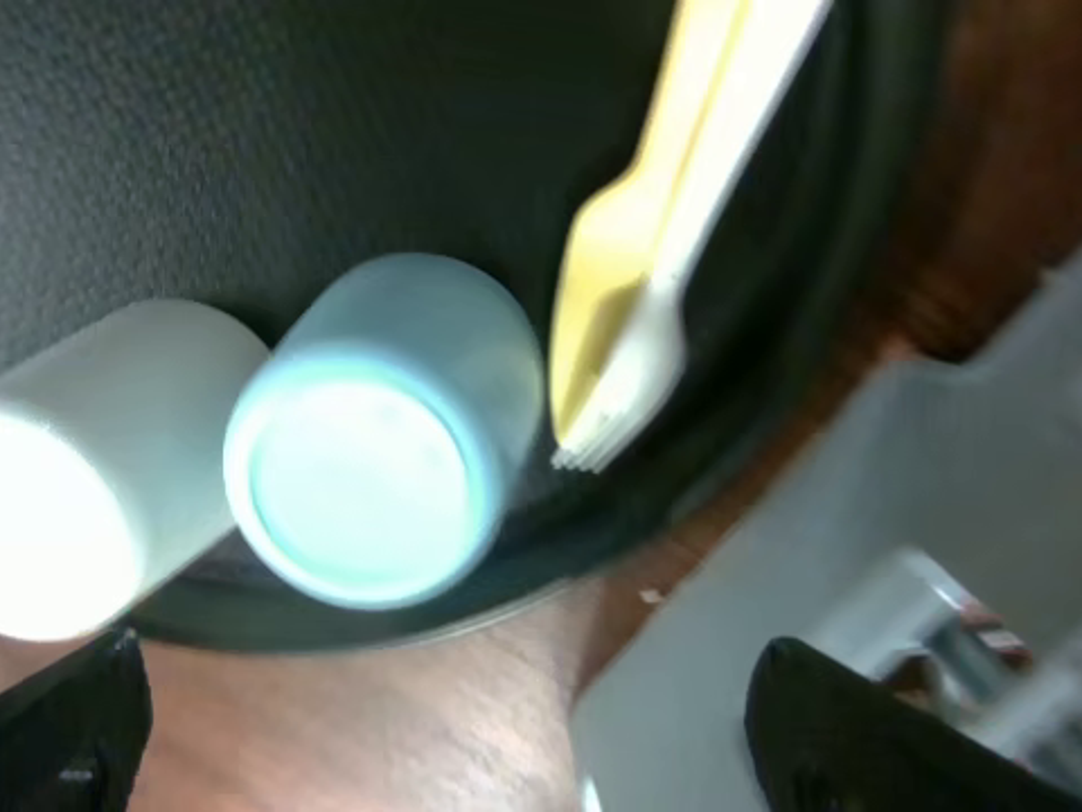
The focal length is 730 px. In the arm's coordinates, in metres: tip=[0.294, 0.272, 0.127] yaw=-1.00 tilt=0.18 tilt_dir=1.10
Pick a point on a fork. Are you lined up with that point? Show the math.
Fork: at (639, 294)
Spot straight below the gripper: (472, 516)
Offset right in the picture ≈ 0.040 m
Offset up in the picture ≈ 0.034 m
Picture right, in the arm's axes = (cos(yaw), sin(yaw)) = (cos(-1.00), sin(-1.00)) = (0.540, -0.841)
Picture up, in the arm's axes = (-sin(yaw), cos(yaw)) = (0.841, 0.540)
Move = offset right * picture right + offset up * picture up = 0.040 * (0.540, -0.841) + 0.034 * (0.841, 0.540) = (0.050, -0.015) m
Target = tip + move = (0.294, 0.272) + (0.050, -0.015) = (0.344, 0.257) m
Distance to move = sqrt(0.050^2 + (-0.015)^2) = 0.052 m
Lined up (within 0.02 m)? 0.052 >= 0.02, so no
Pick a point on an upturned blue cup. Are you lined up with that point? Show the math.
Upturned blue cup: at (384, 429)
Spot straight below the gripper: (472, 516)
Offset right in the picture ≈ -0.017 m
Offset up in the picture ≈ 0.017 m
Picture right, in the arm's axes = (cos(yaw), sin(yaw)) = (cos(-1.00), sin(-1.00)) = (0.540, -0.841)
Picture up, in the arm's axes = (-sin(yaw), cos(yaw)) = (0.841, 0.540)
Move = offset right * picture right + offset up * picture up = -0.017 * (0.540, -0.841) + 0.017 * (0.841, 0.540) = (0.005, 0.023) m
Target = tip + move = (0.294, 0.272) + (0.005, 0.023) = (0.299, 0.295) m
Distance to move = sqrt(0.005^2 + 0.023^2) = 0.024 m
Lined up (within 0.02 m)? 0.024 >= 0.02, so no
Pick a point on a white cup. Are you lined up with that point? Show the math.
White cup: at (73, 488)
Spot straight below the gripper: (472, 516)
Offset right in the picture ≈ -0.083 m
Offset up in the picture ≈ 0.002 m
Picture right, in the arm's axes = (cos(yaw), sin(yaw)) = (cos(-1.00), sin(-1.00)) = (0.540, -0.841)
Picture up, in the arm's axes = (-sin(yaw), cos(yaw)) = (0.841, 0.540)
Move = offset right * picture right + offset up * picture up = -0.083 * (0.540, -0.841) + 0.002 * (0.841, 0.540) = (-0.043, 0.071) m
Target = tip + move = (0.294, 0.272) + (-0.043, 0.071) = (0.251, 0.343) m
Distance to move = sqrt((-0.043)^2 + 0.071^2) = 0.083 m
Lined up (within 0.02 m)? 0.083 >= 0.02, so no
